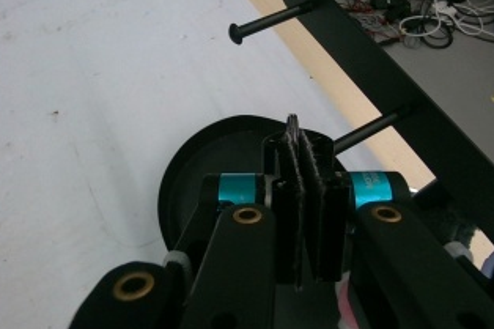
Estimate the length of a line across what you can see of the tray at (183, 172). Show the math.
Real size ~ 12.4 cm
Opposite edges: (157, 214), (265, 118)
Apparent size = sqrt((265 - 157)**2 + (214 - 118)**2) = 144 px
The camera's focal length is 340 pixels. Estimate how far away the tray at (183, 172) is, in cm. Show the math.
Distance from the camera = focal length * real size / apparent size = 340 * 12.4 / 144 = 29.3 cm
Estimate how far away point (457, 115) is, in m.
1.162
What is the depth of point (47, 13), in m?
0.400
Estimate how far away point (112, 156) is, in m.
0.322
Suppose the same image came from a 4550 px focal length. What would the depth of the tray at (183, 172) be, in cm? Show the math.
Distance from the camera = focal length * real size / apparent size = 4550 * 12.4 / 144 = 391.8 cm
